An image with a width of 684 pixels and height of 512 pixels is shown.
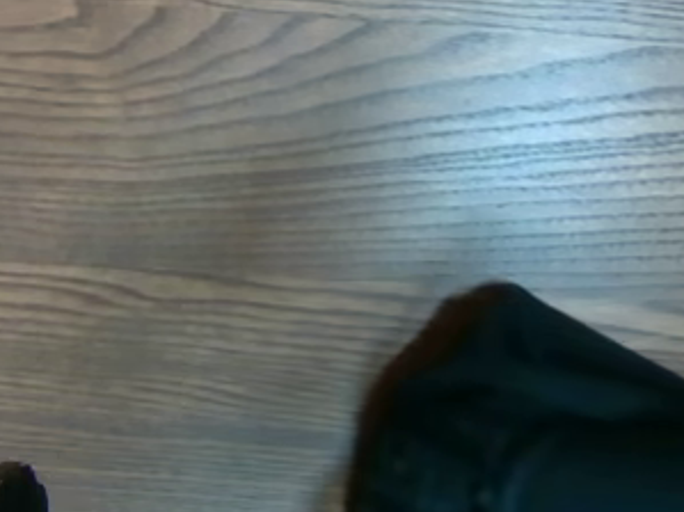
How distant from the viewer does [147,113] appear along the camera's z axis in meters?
0.348

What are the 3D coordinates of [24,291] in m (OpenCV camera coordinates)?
(-0.147, 0.016, 0.360)

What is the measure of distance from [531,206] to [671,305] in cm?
8.2

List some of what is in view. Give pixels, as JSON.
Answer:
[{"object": "shirt", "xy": [561, 472]}]

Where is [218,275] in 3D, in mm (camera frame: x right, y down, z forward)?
(-57, 9, 354)

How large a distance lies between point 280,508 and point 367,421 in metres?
0.060

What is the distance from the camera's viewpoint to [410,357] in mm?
353

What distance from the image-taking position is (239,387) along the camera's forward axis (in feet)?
1.177

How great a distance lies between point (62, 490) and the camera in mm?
369

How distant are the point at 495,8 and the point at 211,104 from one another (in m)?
0.137

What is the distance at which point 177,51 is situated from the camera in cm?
34.5

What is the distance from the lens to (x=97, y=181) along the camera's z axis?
353 mm

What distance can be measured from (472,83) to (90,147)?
0.178 meters

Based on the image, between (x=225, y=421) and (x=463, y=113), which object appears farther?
(x=225, y=421)

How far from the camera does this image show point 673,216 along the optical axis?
0.338 meters

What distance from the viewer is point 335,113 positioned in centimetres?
34.3
